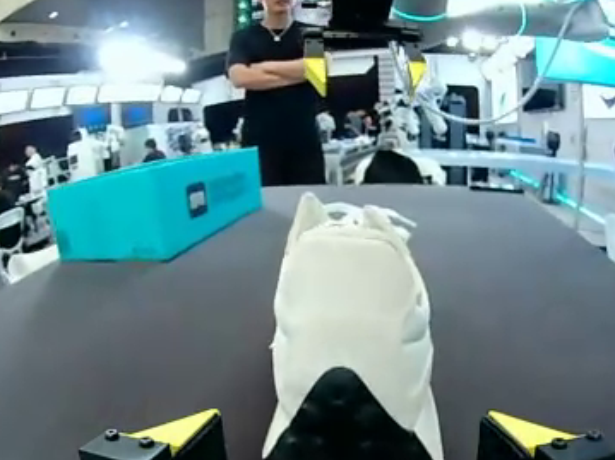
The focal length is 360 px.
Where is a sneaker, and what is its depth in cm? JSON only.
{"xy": [355, 433], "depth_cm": 13.4}
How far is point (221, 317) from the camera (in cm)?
32.7
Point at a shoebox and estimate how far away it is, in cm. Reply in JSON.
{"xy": [149, 211], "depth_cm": 45.1}
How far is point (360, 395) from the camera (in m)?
0.125
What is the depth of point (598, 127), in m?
3.222
